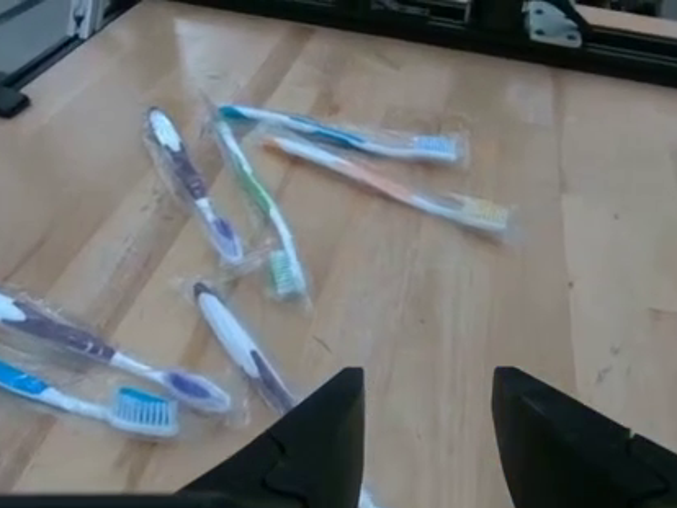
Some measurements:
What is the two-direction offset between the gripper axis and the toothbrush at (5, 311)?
left by 19.2 centimeters and down by 4.1 centimeters
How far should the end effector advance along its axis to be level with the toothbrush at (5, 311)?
around 14.1 centimeters
